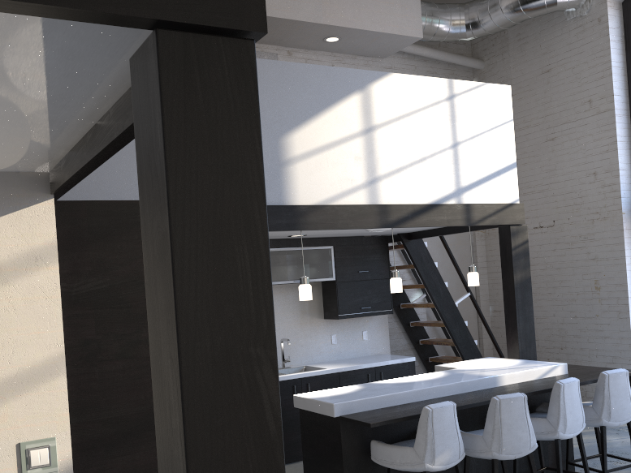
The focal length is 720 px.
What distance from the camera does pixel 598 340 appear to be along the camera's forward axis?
823 cm

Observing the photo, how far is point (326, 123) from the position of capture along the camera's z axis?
225 inches

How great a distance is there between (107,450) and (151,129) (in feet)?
6.81

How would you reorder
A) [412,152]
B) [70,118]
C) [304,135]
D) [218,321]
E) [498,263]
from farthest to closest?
[498,263] > [412,152] > [304,135] > [70,118] > [218,321]

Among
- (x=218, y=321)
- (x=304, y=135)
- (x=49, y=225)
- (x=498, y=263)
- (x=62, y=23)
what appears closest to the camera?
(x=218, y=321)

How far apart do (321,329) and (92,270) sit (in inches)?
214

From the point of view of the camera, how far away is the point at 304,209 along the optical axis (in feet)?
18.1

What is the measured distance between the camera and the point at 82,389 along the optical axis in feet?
9.31

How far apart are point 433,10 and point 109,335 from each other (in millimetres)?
7251

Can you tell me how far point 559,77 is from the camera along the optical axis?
8710 mm

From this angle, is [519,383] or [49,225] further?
[519,383]

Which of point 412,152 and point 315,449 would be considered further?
point 412,152

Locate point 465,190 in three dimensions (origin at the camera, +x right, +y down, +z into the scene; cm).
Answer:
(133, -41, 633)

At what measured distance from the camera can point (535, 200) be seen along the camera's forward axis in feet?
29.8

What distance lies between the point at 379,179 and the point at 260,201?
4.81 meters

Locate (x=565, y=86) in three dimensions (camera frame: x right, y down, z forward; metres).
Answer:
(3.01, -1.81, 8.63)

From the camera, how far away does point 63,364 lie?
274cm

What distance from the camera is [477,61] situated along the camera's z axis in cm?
981

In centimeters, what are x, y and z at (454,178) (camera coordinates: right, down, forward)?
(122, -51, 628)

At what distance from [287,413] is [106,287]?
4529 millimetres

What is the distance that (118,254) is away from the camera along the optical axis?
9.69 feet

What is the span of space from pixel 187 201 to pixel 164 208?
1.4 inches

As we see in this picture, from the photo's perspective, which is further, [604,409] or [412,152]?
[412,152]
